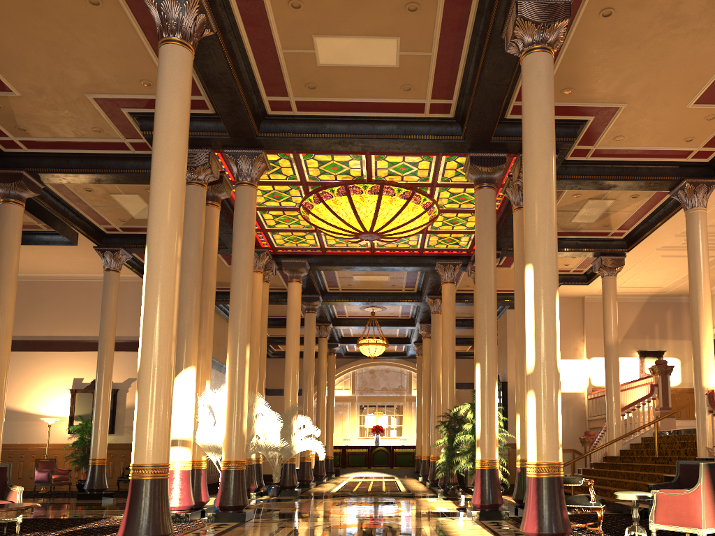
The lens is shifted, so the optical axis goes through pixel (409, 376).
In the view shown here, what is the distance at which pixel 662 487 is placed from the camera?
7.58 metres

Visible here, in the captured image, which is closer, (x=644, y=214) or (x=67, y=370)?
(x=644, y=214)

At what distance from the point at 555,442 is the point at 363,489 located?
11781mm

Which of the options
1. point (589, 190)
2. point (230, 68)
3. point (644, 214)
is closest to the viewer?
point (230, 68)

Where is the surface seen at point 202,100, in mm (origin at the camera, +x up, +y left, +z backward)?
(4075, 3063, -8982)

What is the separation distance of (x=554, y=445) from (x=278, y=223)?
385 inches

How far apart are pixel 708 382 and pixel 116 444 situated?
15276mm

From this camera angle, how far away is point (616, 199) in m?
12.5

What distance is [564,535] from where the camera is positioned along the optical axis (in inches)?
233

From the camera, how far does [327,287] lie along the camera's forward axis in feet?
62.5

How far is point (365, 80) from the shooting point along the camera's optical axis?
335 inches

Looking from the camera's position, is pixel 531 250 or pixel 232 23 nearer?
pixel 531 250

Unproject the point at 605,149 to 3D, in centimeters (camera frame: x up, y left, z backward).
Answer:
(389, -336, -1038)

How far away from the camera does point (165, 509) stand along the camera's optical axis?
5.92m

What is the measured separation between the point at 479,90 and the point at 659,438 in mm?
9118

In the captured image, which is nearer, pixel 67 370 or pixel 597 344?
pixel 67 370

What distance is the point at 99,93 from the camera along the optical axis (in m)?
8.78

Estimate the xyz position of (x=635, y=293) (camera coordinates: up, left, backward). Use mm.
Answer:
(2774, -7669, -20366)

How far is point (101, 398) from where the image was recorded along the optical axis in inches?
552

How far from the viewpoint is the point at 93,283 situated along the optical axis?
18.0 metres

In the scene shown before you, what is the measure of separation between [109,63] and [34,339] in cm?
1221

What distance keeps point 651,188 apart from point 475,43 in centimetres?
522

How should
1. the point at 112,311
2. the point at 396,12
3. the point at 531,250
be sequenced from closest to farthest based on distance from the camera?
the point at 531,250 → the point at 396,12 → the point at 112,311
